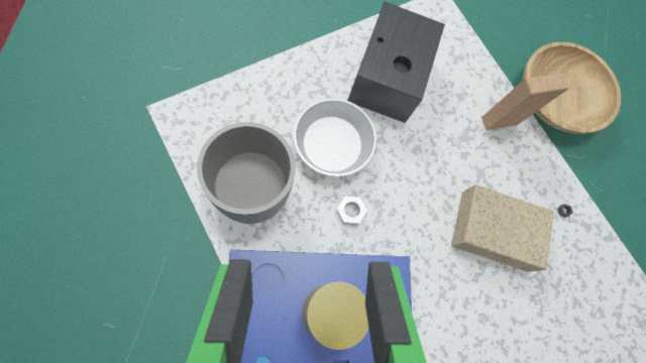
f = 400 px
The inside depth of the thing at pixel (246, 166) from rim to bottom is 4 cm.
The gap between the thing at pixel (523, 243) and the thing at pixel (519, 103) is 6 cm.
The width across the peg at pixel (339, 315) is 4 cm.
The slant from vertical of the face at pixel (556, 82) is 90°.
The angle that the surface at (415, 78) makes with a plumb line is 90°.
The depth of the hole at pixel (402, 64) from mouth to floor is 1 cm.
